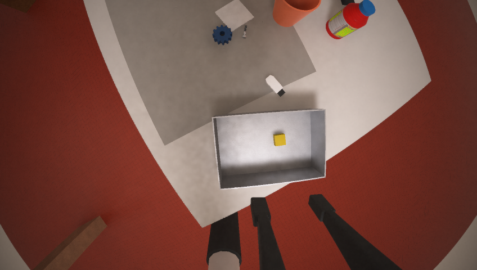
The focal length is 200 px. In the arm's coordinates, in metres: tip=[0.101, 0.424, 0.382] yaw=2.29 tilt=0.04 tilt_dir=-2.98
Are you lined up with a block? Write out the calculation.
Block: at (279, 139)
Going straight down, the gripper lands at: (248, 137)
Gap right in the picture ≈ 0.060 m
Gap up in the picture ≈ -0.003 m
Picture right, in the arm's axes = (cos(yaw), sin(yaw)) = (cos(2.29), sin(2.29)) = (-0.659, 0.752)
Picture up, in the arm's axes = (-sin(yaw), cos(yaw)) = (-0.752, -0.659)
Move = gap right × picture right + gap up × picture up = 0.060 × (-0.659, 0.752) + (-0.003) × (-0.752, -0.659) = (-0.037, 0.047) m
New position = tip + move = (0.101, 0.424) + (-0.037, 0.047) = (0.064, 0.471) m
Distance to move = √((-0.037)² + 0.047²) = 0.060 m
Lined up (within 0.02 m)? 0.060 ≥ 0.02, so no
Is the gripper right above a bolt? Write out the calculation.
Bolt: at (244, 31)
Going straight down, the gripper lands at: (248, 137)
Gap right in the picture ≈ -0.010 m
Gap up in the picture ≈ 0.218 m
Picture right, in the arm's axes = (cos(yaw), sin(yaw)) = (cos(2.29), sin(2.29)) = (-0.659, 0.752)
Picture up, in the arm's axes = (-sin(yaw), cos(yaw)) = (-0.752, -0.659)
Move = gap right × picture right + gap up × picture up = -0.010 × (-0.659, 0.752) + 0.218 × (-0.752, -0.659) = (-0.157, -0.151) m
New position = tip + move = (0.101, 0.424) + (-0.157, -0.151) = (-0.056, 0.273) m
Distance to move = √((-0.157)² + (-0.151)²) = 0.218 m
Lined up (within 0.02 m)? 0.218 ≥ 0.02, so no
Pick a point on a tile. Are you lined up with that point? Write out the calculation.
Tile: at (234, 14)
Going straight down, the gripper lands at: (248, 137)
Gap right in the picture ≈ -0.032 m
Gap up in the picture ≈ 0.259 m
Picture right, in the arm's axes = (cos(yaw), sin(yaw)) = (cos(2.29), sin(2.29)) = (-0.659, 0.752)
Picture up, in the arm's axes = (-sin(yaw), cos(yaw)) = (-0.752, -0.659)
Move = gap right × picture right + gap up × picture up = -0.032 × (-0.659, 0.752) + 0.259 × (-0.752, -0.659) = (-0.174, -0.195) m
New position = tip + move = (0.101, 0.424) + (-0.174, -0.195) = (-0.073, 0.229) m
Distance to move = √((-0.174)² + (-0.195)²) = 0.261 m
Lined up (within 0.02 m)? 0.261 ≥ 0.02, so no
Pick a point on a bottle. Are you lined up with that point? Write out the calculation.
Bottle: at (350, 19)
Going straight down, the gripper lands at: (248, 137)
Gap right in the picture ≈ 0.183 m
Gap up in the picture ≈ 0.237 m
Picture right, in the arm's axes = (cos(yaw), sin(yaw)) = (cos(2.29), sin(2.29)) = (-0.659, 0.752)
Picture up, in the arm's axes = (-sin(yaw), cos(yaw)) = (-0.752, -0.659)
Move = gap right × picture right + gap up × picture up = 0.183 × (-0.659, 0.752) + 0.237 × (-0.752, -0.659) = (-0.299, -0.019) m
New position = tip + move = (0.101, 0.424) + (-0.299, -0.019) = (-0.198, 0.405) m
Distance to move = √((-0.299)² + (-0.019)²) = 0.300 m
Lined up (within 0.02 m)? 0.300 ≥ 0.02, so no
